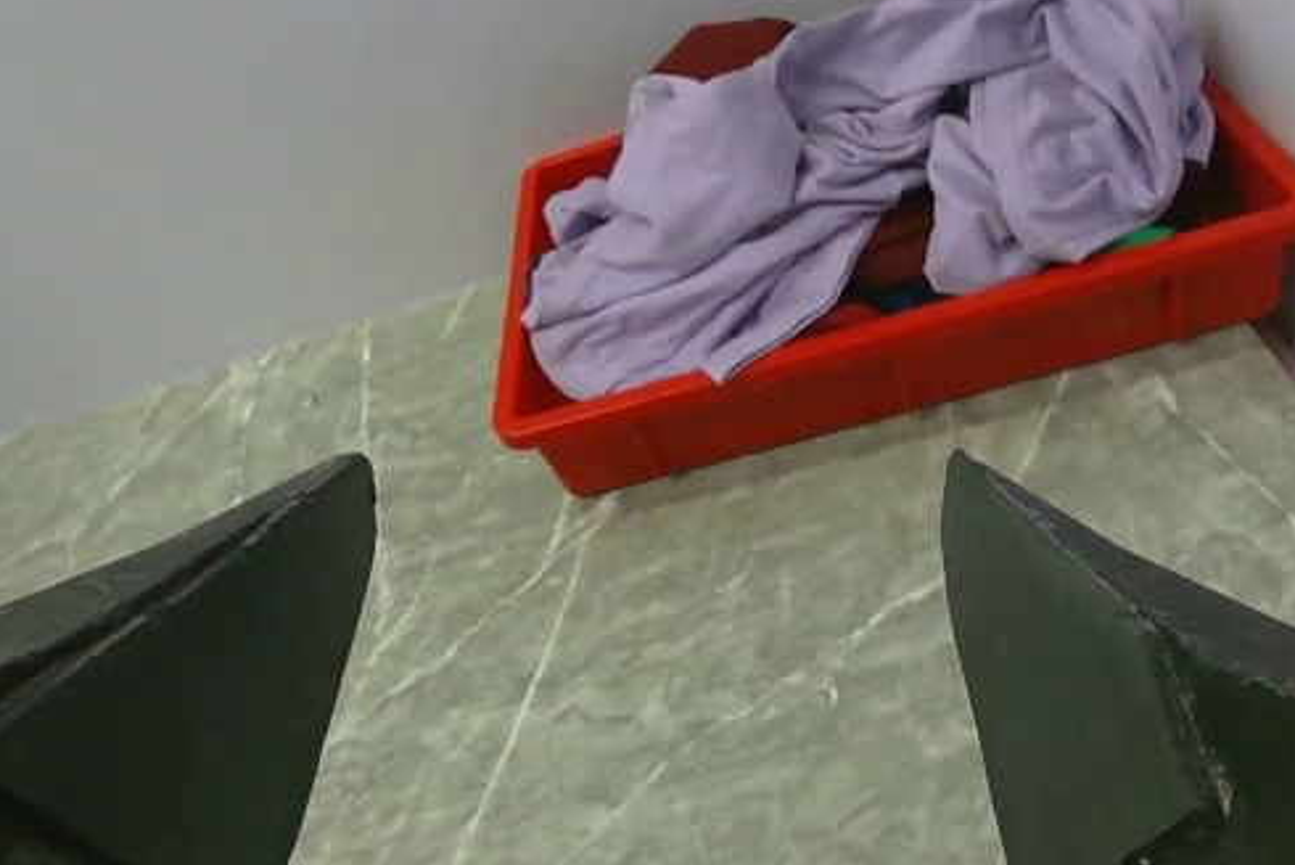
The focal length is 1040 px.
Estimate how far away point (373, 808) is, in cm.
50.4
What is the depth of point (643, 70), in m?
0.733
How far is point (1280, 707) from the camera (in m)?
0.064
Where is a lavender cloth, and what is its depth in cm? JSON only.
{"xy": [754, 181], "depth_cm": 54.2}
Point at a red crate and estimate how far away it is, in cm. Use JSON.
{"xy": [1211, 279], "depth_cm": 52.1}
